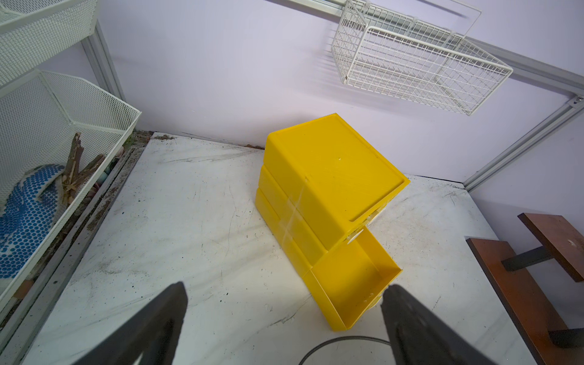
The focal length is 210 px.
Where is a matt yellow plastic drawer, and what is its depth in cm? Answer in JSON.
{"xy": [337, 180], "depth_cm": 33.6}
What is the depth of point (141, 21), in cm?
42.4
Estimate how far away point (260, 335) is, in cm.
37.2
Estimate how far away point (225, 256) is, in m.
0.439
